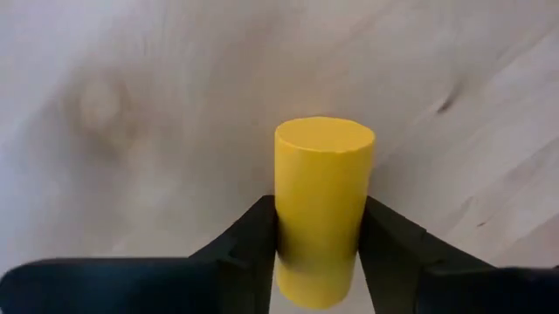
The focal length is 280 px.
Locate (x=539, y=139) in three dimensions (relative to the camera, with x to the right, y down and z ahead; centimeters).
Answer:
(11.1, -0.9, 12.1)

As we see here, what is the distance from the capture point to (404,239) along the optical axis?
0.070 m

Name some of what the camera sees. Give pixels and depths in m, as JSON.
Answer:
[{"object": "yellow cylinder block", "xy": [322, 209], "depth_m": 0.082}]

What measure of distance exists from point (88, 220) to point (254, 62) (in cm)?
8.0

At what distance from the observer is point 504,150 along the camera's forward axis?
0.120m

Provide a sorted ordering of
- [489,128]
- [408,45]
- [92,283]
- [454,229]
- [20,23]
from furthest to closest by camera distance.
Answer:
[454,229]
[489,128]
[408,45]
[20,23]
[92,283]

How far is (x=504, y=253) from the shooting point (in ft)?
0.492

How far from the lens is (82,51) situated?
7.8cm

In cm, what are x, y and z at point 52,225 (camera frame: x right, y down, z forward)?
(-8.0, 2.3, 9.7)

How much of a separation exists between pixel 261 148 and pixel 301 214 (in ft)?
0.092

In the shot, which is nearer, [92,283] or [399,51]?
[92,283]

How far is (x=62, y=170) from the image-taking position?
0.090 metres

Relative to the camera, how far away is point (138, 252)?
0.354ft

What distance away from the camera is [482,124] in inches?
4.42

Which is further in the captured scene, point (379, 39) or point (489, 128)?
point (489, 128)

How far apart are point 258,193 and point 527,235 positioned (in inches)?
5.74

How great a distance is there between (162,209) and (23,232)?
4.6 cm

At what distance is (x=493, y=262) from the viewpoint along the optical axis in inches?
5.94
